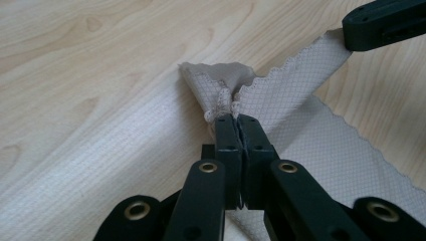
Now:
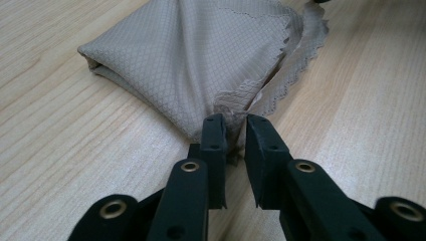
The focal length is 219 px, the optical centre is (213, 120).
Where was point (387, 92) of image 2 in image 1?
out of view
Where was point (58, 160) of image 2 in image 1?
out of view
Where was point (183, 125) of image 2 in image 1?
moved
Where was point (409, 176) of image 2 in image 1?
out of view
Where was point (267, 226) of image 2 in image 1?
out of view
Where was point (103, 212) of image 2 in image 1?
on the gripper
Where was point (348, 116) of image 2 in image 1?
out of view
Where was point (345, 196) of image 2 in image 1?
on the gripper
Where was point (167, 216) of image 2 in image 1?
on the gripper
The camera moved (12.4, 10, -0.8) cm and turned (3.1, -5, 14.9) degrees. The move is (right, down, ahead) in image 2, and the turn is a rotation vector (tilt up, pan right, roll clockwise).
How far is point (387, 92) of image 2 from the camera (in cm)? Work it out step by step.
Same point in image 1: out of view, so can't triangulate
Depth by eye ≈ 13.5 cm
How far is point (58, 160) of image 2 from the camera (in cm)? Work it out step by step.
Same point in image 1: out of view, so can't triangulate
Depth by eye ≈ 11.0 cm
